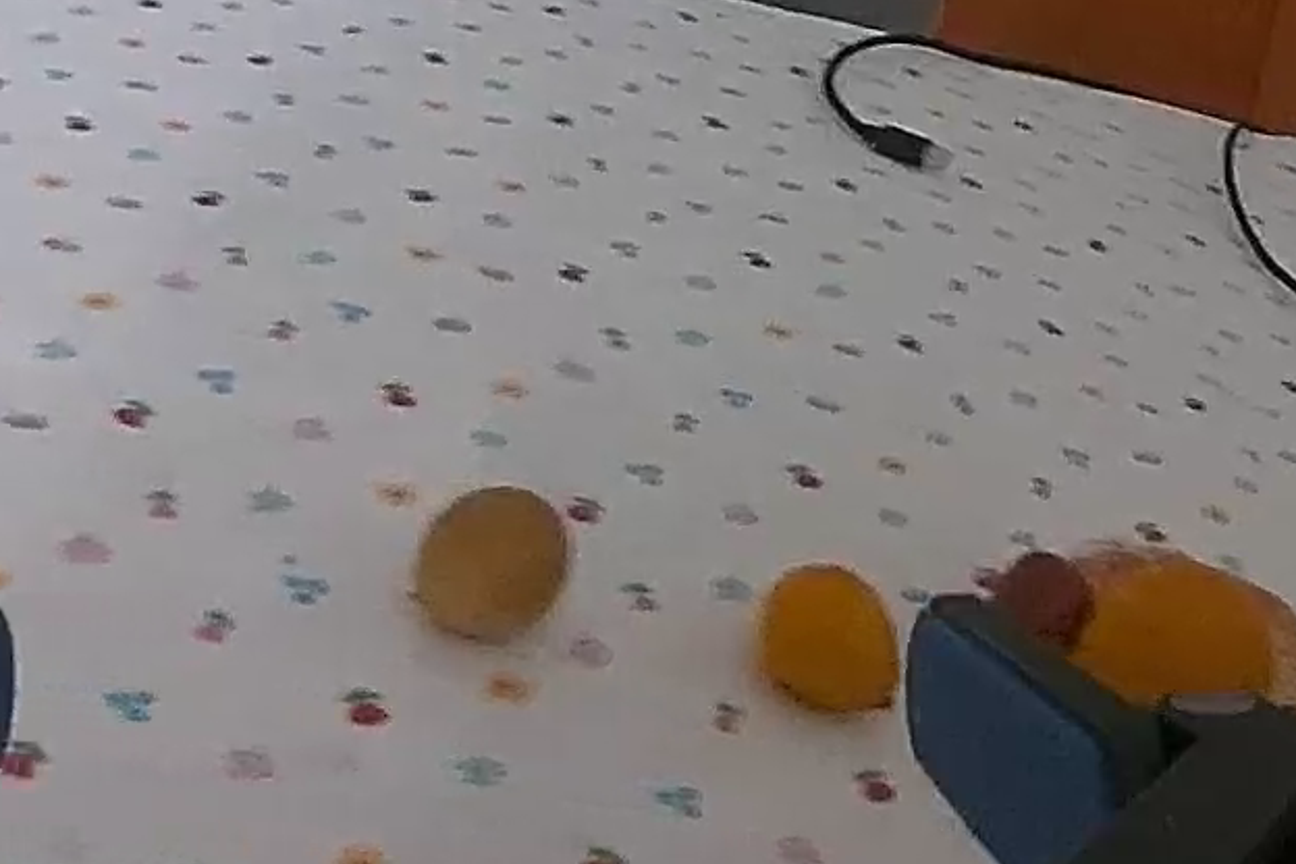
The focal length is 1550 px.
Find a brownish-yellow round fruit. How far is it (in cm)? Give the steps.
Position in the image: (489, 572)
Endpoints: (416, 565), (570, 565)
Size in the image = 570 - 416 = 154 px
Actual size: about 2.7 cm
Distance = focal length * actual size / size in the image = 1550 * 2.7 / 154 = 27.2 cm
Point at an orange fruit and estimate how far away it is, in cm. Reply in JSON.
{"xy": [1170, 628], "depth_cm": 25.6}
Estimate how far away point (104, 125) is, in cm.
39.8
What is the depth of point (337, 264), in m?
0.365
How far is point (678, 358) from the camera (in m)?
0.365
